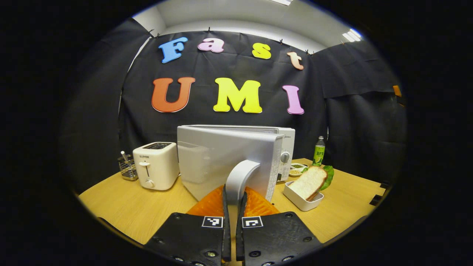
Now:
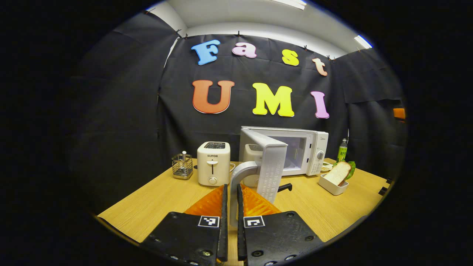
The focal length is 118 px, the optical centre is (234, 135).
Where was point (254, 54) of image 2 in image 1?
[221, 49]
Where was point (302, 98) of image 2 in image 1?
[273, 92]
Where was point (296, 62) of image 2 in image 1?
[268, 56]
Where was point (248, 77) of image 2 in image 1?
[212, 72]
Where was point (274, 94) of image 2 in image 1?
[239, 88]
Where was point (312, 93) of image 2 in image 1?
[284, 87]
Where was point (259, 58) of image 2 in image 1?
[226, 53]
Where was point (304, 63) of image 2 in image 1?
[277, 57]
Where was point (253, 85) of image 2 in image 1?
[216, 80]
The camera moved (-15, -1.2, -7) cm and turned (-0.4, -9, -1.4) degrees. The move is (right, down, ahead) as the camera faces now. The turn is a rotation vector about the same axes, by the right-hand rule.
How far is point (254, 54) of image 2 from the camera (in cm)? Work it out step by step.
In image 1: (221, 49)
Lens distortion: too large to triangulate
Depth by eye ≈ 80.1 cm
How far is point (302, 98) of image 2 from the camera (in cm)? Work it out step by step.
In image 1: (273, 92)
Lens distortion: too large to triangulate
Depth by eye ≈ 84.2 cm
